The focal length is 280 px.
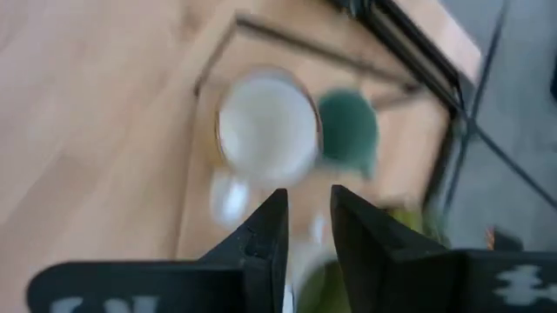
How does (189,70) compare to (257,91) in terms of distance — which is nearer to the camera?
(257,91)

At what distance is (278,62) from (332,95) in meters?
0.154

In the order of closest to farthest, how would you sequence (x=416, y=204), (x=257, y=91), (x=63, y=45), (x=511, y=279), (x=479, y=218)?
(x=511, y=279), (x=257, y=91), (x=63, y=45), (x=416, y=204), (x=479, y=218)

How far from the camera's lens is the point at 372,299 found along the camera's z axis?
2.72 inches

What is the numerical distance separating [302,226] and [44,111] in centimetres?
32.6

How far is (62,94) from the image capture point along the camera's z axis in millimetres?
300

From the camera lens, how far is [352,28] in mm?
481

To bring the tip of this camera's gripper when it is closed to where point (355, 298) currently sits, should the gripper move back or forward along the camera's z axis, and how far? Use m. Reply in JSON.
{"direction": "back", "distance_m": 0.029}

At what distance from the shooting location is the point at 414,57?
0.532 metres

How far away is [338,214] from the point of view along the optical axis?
3.55 inches

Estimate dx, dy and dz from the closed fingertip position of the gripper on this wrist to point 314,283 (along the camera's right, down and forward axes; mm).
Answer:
(24, 104, 164)

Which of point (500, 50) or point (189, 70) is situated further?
point (500, 50)

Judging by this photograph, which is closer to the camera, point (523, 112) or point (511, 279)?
point (511, 279)

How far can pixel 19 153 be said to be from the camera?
0.924 feet

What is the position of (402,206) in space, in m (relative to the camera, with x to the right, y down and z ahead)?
(0.216, 0.085, 0.490)

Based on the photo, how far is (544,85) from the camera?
8.549 ft

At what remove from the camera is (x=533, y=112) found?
249.8 centimetres

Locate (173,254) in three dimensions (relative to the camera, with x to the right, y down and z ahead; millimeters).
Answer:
(-125, 116, 336)

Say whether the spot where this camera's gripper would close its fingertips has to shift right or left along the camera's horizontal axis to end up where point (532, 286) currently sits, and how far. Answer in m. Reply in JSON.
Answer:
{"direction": "right", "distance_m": 0.022}

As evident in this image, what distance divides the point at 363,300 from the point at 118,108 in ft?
1.100

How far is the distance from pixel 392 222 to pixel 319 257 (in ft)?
0.772

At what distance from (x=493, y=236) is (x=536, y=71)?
1593mm

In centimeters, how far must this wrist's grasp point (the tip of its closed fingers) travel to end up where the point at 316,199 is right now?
29.9

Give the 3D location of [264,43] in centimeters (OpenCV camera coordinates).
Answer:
(-2.1, -16.4, 40.6)

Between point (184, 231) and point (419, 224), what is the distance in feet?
1.080

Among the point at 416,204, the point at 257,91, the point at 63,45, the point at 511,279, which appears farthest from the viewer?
the point at 416,204

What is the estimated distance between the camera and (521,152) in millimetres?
2401
